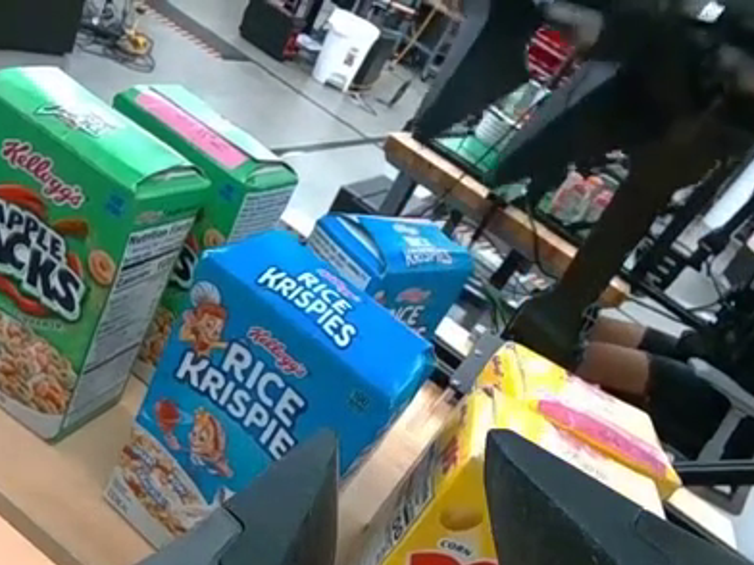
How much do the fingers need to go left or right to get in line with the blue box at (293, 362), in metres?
left by 0.032

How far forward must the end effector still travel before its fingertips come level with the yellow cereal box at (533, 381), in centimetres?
10.9

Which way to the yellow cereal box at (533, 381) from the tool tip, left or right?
right

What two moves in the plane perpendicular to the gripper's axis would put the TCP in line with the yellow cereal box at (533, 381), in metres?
right by 0.050, then down by 0.031

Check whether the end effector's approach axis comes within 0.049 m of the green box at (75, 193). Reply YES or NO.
NO

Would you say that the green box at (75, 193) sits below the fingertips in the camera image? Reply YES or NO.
NO

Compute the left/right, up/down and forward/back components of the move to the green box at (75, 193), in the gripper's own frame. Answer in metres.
left by 0.107, then up by 0.034, then forward by 0.116

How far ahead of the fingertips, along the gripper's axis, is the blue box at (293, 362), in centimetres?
7.9

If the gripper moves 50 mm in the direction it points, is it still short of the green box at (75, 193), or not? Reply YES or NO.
YES

